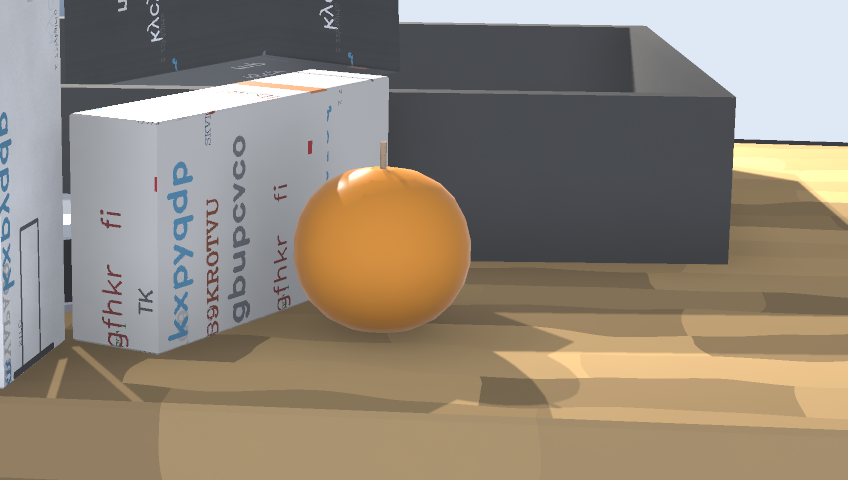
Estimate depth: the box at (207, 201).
~0.777m
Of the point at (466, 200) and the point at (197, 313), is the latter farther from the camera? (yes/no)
no
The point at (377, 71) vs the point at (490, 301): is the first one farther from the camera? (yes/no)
yes
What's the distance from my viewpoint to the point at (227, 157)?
~0.785m
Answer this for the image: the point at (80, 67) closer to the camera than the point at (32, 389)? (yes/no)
no
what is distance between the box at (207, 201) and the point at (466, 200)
~0.176m
